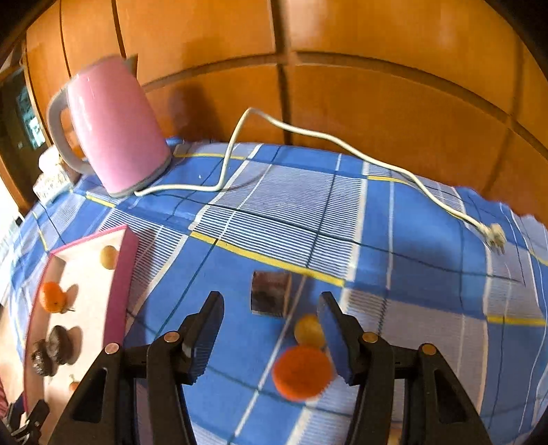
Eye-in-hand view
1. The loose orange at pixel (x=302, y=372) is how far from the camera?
Somewhere near 10.3 centimetres.
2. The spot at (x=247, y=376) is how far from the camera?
Somewhere near 12.6 centimetres.
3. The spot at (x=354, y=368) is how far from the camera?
Somewhere near 5.8 centimetres.
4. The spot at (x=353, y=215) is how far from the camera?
Somewhere near 23.0 centimetres.
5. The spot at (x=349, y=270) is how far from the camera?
Somewhere near 18.3 centimetres.
